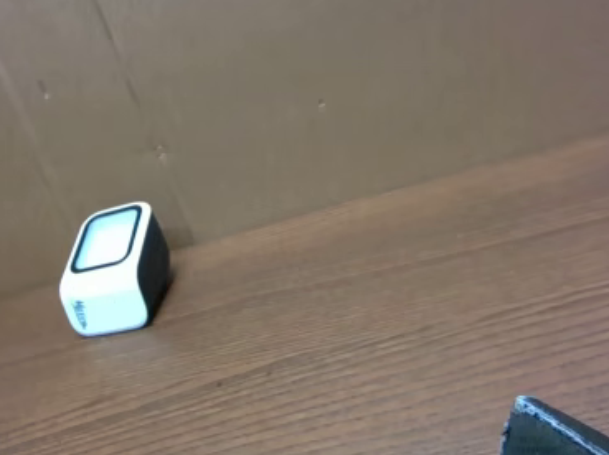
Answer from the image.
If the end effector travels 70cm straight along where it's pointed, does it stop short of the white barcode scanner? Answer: no
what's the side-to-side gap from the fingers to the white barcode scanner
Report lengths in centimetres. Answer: left by 12.2
